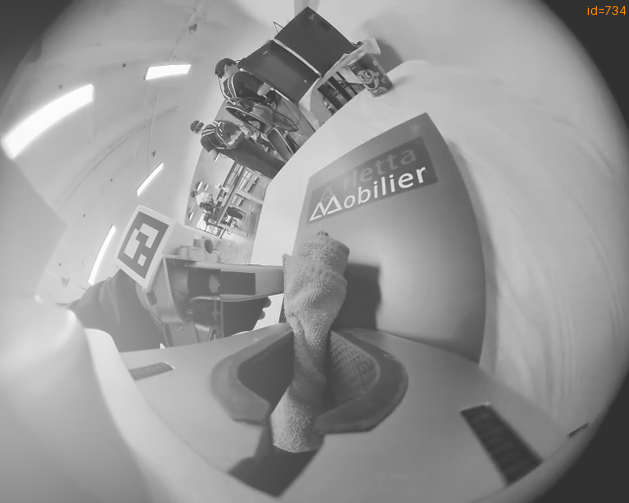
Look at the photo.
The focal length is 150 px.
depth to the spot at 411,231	0.09m.
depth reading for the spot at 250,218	3.60m.
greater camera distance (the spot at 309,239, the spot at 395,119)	The spot at 395,119.
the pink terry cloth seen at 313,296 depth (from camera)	0.09m.
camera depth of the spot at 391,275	0.09m.
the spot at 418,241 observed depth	0.08m.
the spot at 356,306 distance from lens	0.10m.
